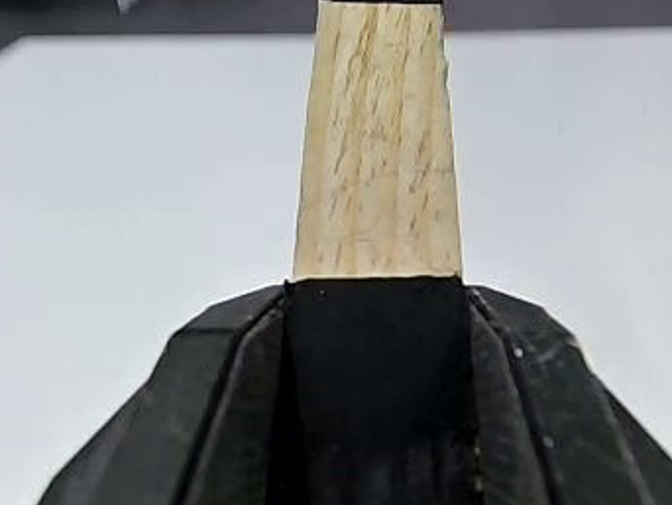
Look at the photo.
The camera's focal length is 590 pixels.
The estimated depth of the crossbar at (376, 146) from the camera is 4.3 inches.
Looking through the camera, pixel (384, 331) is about 3.6 inches away.
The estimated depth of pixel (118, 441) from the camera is 2.5 inches.
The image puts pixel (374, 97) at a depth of 4.6 inches.
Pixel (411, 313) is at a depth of 3.6 inches.
